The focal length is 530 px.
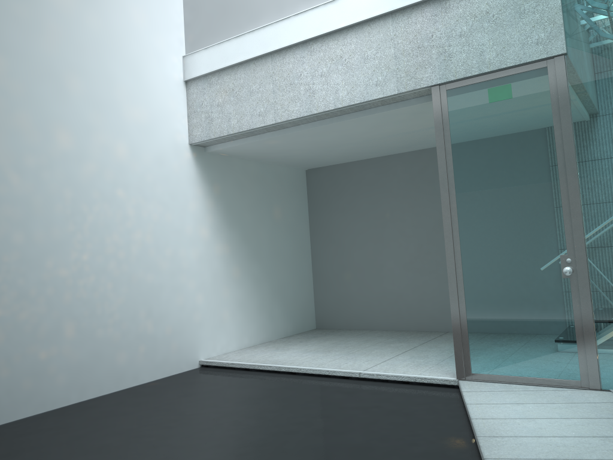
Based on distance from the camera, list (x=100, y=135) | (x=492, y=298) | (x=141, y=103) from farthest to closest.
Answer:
(x=141, y=103) → (x=100, y=135) → (x=492, y=298)

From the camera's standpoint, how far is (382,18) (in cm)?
399

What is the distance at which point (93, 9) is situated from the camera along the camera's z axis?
4.36 meters

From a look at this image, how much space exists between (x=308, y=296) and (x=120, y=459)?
3.98 meters

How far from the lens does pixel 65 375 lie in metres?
3.85

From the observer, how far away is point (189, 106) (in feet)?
16.8

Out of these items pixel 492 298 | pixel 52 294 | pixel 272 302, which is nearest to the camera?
pixel 492 298

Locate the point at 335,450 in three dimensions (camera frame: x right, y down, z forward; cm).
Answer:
(14, 117, 261)

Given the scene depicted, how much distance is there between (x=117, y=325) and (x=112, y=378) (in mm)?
405

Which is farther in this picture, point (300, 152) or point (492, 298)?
point (300, 152)

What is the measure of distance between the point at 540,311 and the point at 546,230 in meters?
0.51

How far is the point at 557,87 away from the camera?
10.9ft

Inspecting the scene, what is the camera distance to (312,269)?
21.8 ft

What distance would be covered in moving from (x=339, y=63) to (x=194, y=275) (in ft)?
7.72

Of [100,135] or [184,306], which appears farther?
[184,306]

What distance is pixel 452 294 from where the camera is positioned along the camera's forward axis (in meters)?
3.64

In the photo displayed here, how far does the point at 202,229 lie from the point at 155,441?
8.16 feet

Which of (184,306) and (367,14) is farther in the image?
(184,306)

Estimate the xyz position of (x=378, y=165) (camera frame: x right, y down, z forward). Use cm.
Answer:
(84, -54, 620)

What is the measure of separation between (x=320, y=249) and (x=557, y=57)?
384 cm

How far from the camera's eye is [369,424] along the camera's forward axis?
2.97 m

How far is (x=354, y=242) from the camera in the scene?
6.34m

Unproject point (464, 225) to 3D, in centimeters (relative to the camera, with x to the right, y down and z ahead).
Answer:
(108, 10, 363)
